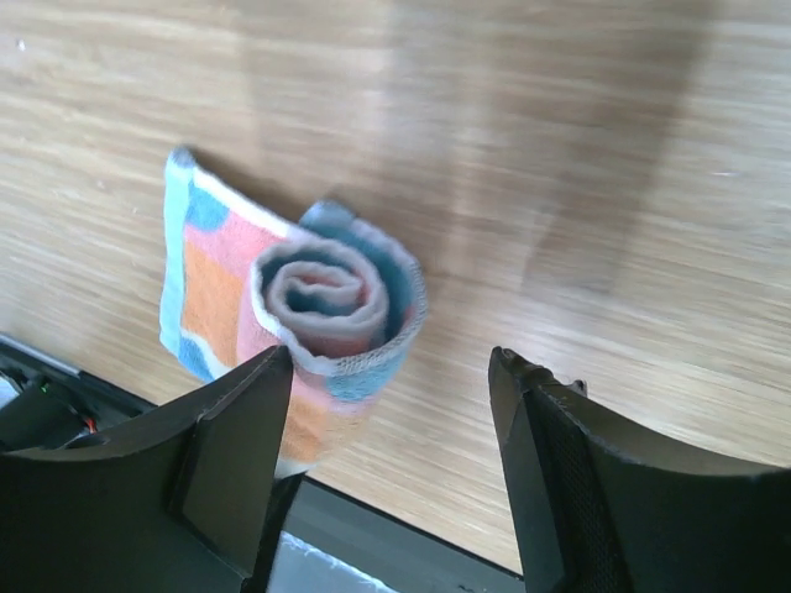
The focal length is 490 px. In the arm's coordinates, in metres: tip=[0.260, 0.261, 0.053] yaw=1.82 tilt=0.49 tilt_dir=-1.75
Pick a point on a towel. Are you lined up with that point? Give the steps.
Towel: at (325, 287)
Where the gripper would land: (401, 335)
Error right in the image ≈ -0.030 m
Error up in the image ≈ 0.007 m
Image right, in the arm's axes = (cos(yaw), sin(yaw)) = (cos(1.82), sin(1.82)) = (-0.247, 0.969)
Image up, in the arm's axes = (-sin(yaw), cos(yaw)) = (-0.969, -0.247)
Move = error right × image right + error up × image up = -0.030 × (-0.247, 0.969) + 0.007 × (-0.969, -0.247) = (0.001, -0.031) m
Goal = tip + move = (0.260, 0.261) + (0.001, -0.031) = (0.261, 0.230) m
Distance to move = √(0.001² + (-0.031)²) = 0.031 m
Lined up (within 0.02 m)? 0.031 ≥ 0.02, so no
